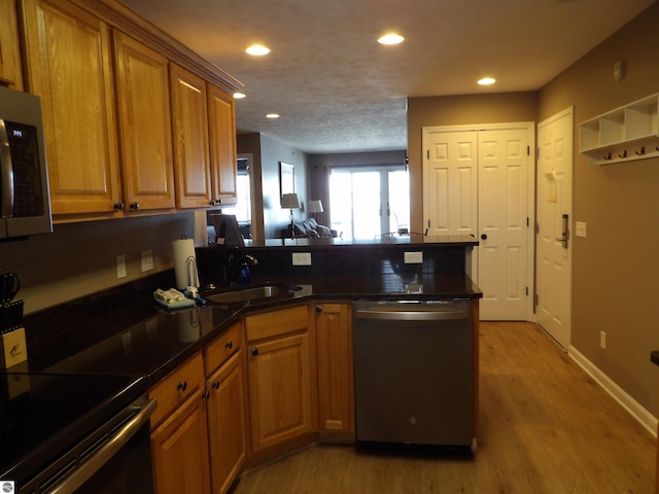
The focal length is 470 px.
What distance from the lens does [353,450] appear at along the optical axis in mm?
2652

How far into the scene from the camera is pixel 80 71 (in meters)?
1.67

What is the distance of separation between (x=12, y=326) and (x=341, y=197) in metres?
9.73

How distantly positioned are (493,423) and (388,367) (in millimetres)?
912

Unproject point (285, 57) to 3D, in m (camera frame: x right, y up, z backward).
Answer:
(-0.33, 1.42, -3.53)

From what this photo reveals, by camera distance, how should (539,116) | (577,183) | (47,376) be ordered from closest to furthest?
(47,376), (577,183), (539,116)

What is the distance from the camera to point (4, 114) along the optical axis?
125 cm

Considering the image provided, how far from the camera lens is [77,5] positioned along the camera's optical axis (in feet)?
5.42

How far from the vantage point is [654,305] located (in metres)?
2.74

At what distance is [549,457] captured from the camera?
2.52 metres

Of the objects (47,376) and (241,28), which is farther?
(241,28)

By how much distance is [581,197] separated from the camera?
3785 mm

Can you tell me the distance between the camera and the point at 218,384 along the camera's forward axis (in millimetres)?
2020

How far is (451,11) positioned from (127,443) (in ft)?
8.88

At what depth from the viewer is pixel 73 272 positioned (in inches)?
80.4

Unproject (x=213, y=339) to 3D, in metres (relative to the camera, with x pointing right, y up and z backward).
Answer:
(-0.48, -0.39, -1.97)

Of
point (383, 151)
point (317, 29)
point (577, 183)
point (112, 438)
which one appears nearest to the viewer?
point (112, 438)

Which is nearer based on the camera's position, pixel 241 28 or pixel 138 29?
pixel 138 29

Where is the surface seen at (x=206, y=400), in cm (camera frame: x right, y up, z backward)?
(-50, -63, -192)

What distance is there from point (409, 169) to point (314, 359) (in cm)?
307

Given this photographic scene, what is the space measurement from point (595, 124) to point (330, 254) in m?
2.14

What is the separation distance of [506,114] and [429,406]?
358 centimetres

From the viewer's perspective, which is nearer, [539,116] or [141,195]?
[141,195]
